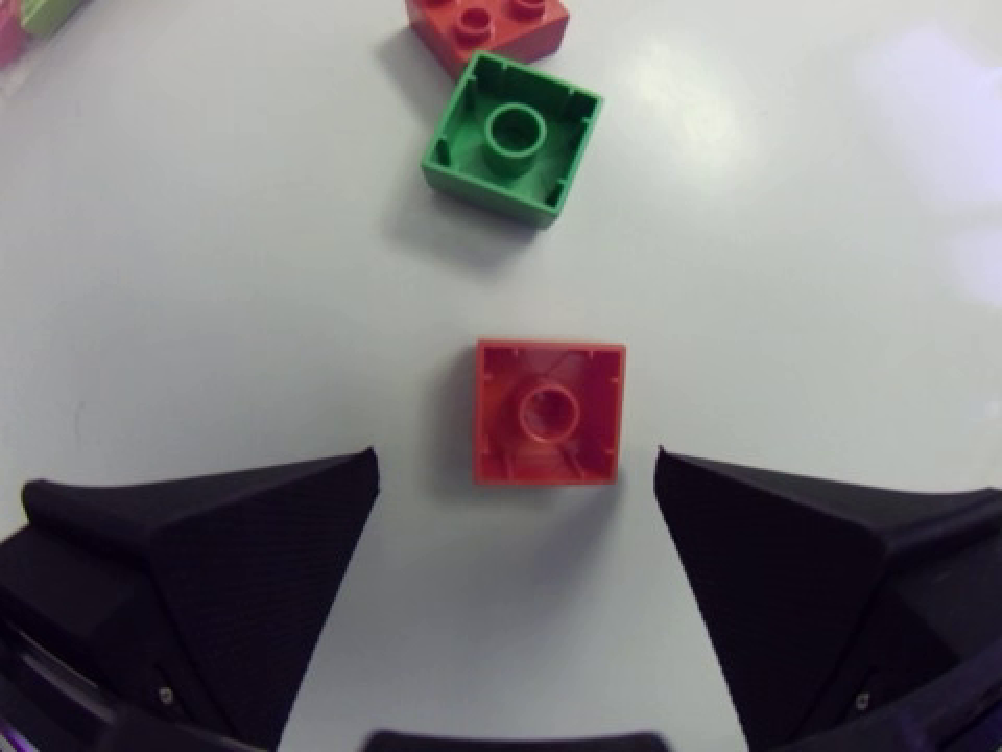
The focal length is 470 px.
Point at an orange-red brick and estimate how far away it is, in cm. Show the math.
Position in the image: (550, 410)
Endpoints: (475, 410), (620, 417)
Span in pixels = √((620 − 475)² + (417 − 410)²) = 145 px
Real span ≈ 3.2 cm
Depth = focal length × real span / span in pixels = 470 × 3.2 / 145 = 10.4 cm
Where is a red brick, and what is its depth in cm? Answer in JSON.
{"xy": [489, 21], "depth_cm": 9.4}
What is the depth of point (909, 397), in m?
0.133
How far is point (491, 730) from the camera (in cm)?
12.8
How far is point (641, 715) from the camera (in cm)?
13.2
